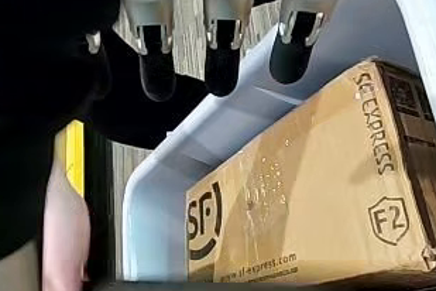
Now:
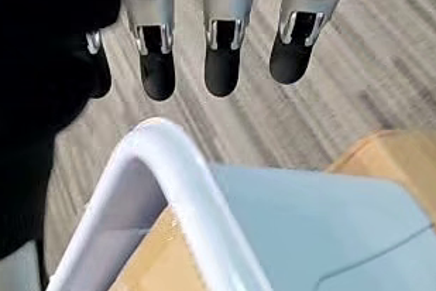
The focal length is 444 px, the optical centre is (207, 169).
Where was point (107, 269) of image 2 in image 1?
[233, 140]
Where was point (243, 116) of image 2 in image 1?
hidden
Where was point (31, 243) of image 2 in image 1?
on the gripper
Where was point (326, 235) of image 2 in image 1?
out of view
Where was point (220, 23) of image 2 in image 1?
on the gripper
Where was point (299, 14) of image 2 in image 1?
on the gripper
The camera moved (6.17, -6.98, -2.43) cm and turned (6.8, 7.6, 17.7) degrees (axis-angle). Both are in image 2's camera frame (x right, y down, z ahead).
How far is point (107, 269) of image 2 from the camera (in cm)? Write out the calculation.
Match in image 1: (233, 140)
Lens distortion: small
Without the rotation = (233, 140) rotated by (-6.8, -7.6, -17.7) degrees = (173, 195)
Shift in y = 195 - 269 = -74 px
Pixels from centre = 195 - 169 = 26 px
Depth = (focal length * move down - pixels from centre * move ahead) / shift = (444 * (-6.98) - 26 * (-2.43)) / (-74) = (-3099.12 - (-63.18)) / (-74) = -3035.94 / (-74) = 41.0 cm
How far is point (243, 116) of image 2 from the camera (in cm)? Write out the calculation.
Match in image 1: hidden, so can't triangulate
Depth ≈ 74.0 cm
